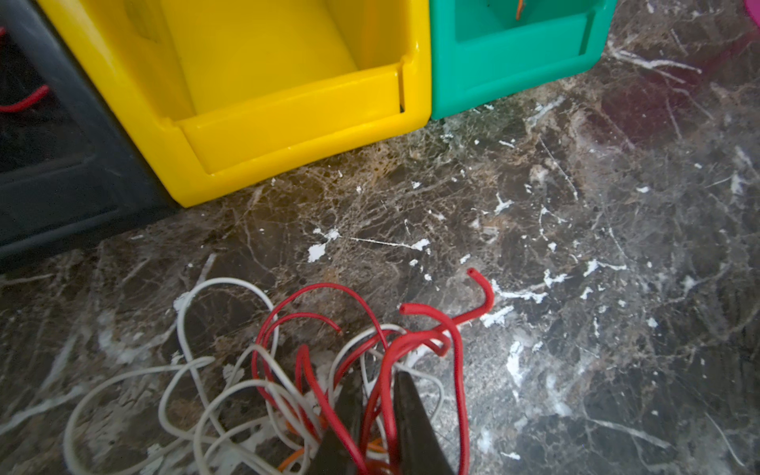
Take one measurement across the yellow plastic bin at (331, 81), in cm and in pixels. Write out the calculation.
True span ≈ 12.1 cm
Edge pixels: (107, 103), (430, 103)
Span in the image = 430 − 107 = 323 px
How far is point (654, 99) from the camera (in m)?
0.204
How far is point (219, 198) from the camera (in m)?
0.139
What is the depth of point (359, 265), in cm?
13.9
